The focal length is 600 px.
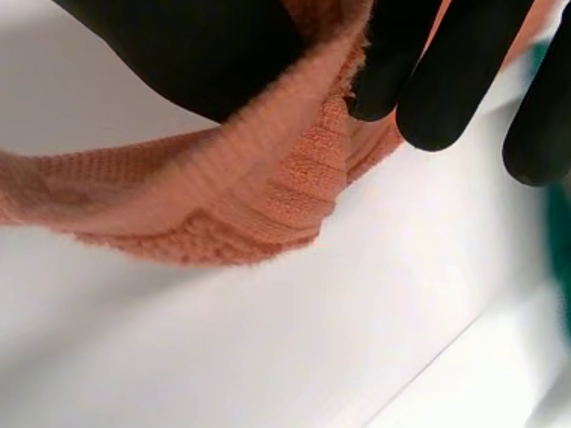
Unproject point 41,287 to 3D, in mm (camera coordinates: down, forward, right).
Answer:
(23, 207, -79)

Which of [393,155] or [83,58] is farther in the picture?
[393,155]

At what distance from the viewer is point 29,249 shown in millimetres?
206

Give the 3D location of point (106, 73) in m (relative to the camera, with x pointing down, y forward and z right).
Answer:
(-0.051, 0.221, -0.064)

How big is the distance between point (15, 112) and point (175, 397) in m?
0.115

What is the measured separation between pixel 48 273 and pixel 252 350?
0.275ft

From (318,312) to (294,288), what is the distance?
0.68 inches

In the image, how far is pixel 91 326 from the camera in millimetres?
215

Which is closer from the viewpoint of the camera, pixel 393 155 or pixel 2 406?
pixel 2 406

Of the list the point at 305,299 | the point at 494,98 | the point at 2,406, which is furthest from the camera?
the point at 494,98

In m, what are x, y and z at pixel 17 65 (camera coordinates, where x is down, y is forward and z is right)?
(-0.050, 0.205, -0.088)

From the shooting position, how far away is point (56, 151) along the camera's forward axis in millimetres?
210

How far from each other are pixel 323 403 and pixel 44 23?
0.188 m

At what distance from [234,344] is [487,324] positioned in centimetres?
15.7

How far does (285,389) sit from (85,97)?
141mm

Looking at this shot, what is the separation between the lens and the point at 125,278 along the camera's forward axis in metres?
0.222

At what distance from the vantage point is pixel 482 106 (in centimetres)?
33.7

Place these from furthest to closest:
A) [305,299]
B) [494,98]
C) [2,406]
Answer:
[494,98]
[305,299]
[2,406]

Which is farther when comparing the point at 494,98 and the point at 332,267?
the point at 494,98

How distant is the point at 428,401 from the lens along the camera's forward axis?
0.300 metres

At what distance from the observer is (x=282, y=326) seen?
257 mm

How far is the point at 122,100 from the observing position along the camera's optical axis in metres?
0.224

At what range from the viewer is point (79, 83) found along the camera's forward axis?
215 millimetres
